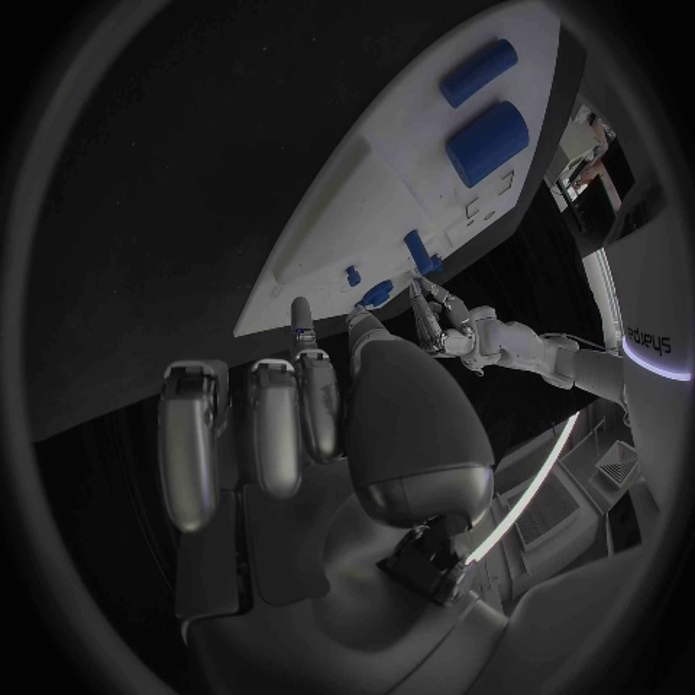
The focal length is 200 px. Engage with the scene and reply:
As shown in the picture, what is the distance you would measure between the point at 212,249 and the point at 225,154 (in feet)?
0.177

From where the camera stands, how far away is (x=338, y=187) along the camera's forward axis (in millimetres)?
95

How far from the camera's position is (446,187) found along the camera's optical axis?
0.151 metres

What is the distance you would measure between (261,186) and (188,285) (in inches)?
3.14

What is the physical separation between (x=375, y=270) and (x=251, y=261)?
14.6cm

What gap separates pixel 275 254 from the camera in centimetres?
12.7

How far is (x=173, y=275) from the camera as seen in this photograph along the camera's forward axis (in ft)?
0.315

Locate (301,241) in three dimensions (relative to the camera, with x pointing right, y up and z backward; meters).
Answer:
(-0.027, 0.056, -0.120)

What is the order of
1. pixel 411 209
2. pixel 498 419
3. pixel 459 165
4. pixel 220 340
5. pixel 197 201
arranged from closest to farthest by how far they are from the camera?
pixel 197 201 < pixel 459 165 < pixel 411 209 < pixel 220 340 < pixel 498 419

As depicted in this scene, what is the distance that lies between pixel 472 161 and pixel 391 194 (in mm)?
59

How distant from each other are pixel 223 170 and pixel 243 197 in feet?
0.062

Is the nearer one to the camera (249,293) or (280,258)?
(280,258)

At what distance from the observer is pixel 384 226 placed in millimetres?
148

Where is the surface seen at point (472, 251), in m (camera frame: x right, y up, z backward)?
(0.372, 0.219, -0.460)

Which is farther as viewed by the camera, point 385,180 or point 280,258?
point 280,258

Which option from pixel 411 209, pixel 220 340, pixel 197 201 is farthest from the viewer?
pixel 220 340

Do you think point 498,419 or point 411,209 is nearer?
point 411,209

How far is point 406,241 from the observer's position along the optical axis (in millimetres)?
178

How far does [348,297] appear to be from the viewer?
302mm

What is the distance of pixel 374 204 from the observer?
0.118m

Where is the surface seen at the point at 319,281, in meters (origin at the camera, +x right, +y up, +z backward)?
(-0.022, 0.050, -0.181)

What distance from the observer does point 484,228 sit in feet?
0.996

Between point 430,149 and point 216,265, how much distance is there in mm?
165
